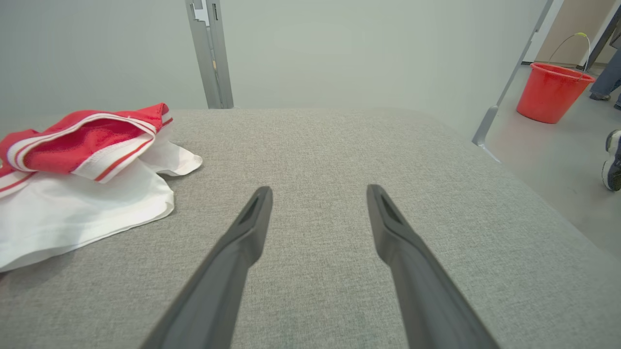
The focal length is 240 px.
* **depth to the garment at pixel (83, 203):** 19 cm
* **depth to point (47, 324):** 14 cm
* **estimated 3D distance, the red bucket at pixel (553, 92) to point (358, 48):** 148 cm
* **farther from lens, point (238, 189) or the red bucket at pixel (553, 92):** The red bucket at pixel (553, 92)
* **point (358, 48) depth value:** 69 cm
* **farther target (point (356, 139), point (159, 237)):** Point (356, 139)
* **point (202, 25) distance to camera:** 58 cm
* **point (159, 237) to the garment at pixel (83, 203) dist:** 7 cm
